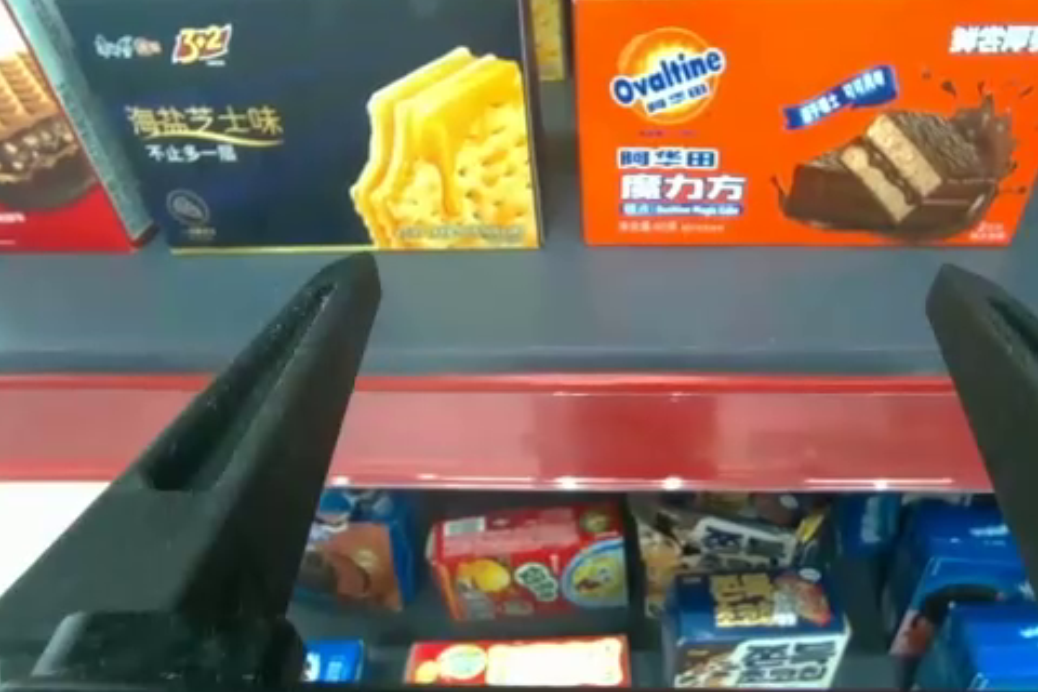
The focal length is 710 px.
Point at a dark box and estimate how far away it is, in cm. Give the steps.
Location: (316, 91)
Opposite edges: (109, 115), (537, 105)
Size in the image = √((537 − 109)² + (115 − 105)²) = 428 px
True size ≈ 16.4 cm
Depth = focal length × true size / size in the image = 710 × 16.4 / 428 = 27.2 cm
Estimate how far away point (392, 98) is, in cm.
25.6
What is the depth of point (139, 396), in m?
0.25
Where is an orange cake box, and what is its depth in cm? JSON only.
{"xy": [820, 102], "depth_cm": 25.5}
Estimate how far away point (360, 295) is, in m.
0.12
